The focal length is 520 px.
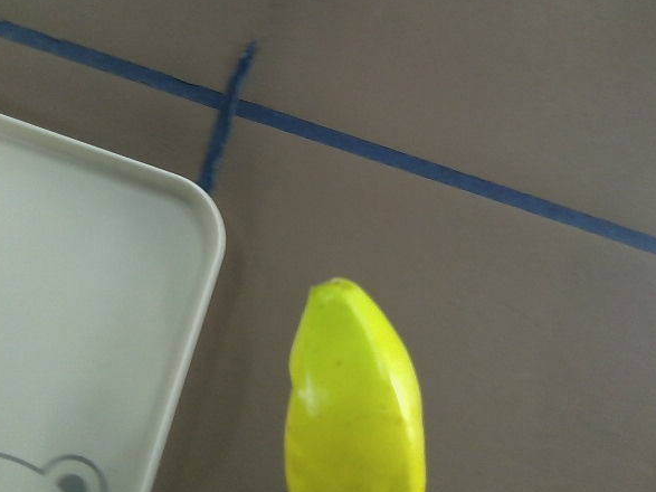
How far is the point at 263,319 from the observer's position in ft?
0.920

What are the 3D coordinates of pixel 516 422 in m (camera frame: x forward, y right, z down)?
(0.284, 0.103, 0.096)

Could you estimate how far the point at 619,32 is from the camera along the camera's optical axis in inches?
12.02

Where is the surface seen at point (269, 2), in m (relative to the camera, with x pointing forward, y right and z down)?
(0.296, -0.033, -0.139)

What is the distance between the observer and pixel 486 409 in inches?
11.17

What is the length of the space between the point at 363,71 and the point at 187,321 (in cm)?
17.0

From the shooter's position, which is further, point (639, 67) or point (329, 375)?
point (639, 67)

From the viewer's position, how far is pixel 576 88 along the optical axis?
30.1cm

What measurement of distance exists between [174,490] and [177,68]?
227mm

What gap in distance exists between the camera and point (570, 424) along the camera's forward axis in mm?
285

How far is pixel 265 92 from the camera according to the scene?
292 millimetres

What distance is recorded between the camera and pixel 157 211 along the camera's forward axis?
0.280 meters

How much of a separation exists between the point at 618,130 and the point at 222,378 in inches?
10.38

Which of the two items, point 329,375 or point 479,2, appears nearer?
point 329,375

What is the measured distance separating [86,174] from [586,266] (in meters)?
0.280

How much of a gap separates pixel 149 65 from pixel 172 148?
0.161ft

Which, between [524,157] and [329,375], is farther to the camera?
[524,157]

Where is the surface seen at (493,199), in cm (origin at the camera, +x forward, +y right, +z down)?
(29.3, 9.3, -2.6)

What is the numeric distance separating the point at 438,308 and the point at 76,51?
0.246 meters

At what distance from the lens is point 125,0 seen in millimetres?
292

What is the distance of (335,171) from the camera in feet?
0.952
